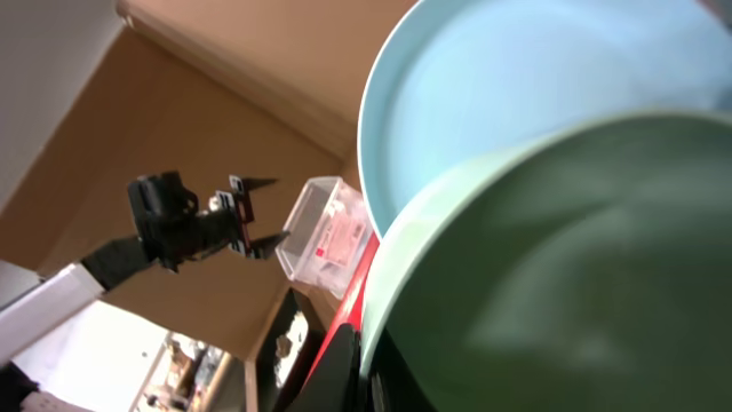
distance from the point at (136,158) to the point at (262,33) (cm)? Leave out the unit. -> 52.4
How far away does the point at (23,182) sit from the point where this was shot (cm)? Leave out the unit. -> 92.1
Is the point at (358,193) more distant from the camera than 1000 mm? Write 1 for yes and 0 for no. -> 0
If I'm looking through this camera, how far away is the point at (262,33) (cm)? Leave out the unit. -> 78.2
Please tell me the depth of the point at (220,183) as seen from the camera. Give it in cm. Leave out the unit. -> 107.9
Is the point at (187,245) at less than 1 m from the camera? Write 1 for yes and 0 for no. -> 1
